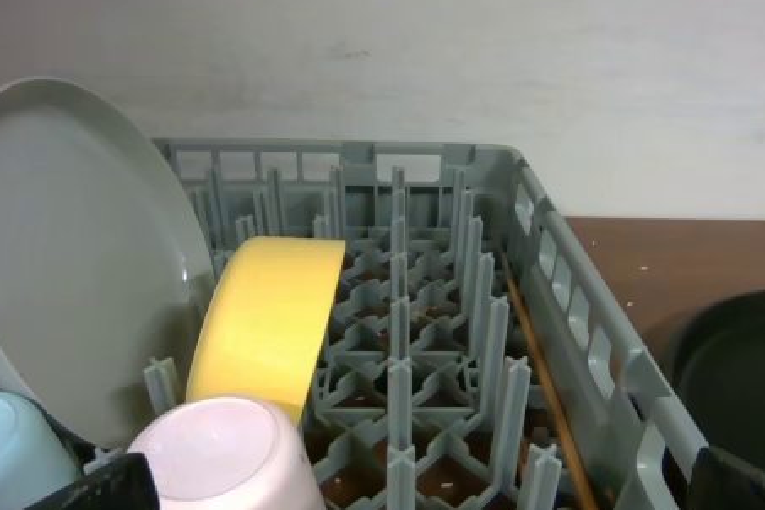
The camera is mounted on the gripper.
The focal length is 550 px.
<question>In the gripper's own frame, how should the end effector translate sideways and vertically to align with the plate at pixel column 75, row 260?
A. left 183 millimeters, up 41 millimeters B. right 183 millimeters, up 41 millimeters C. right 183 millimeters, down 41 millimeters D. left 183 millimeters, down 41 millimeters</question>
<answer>D.</answer>
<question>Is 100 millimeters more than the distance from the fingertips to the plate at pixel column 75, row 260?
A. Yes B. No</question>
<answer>B.</answer>
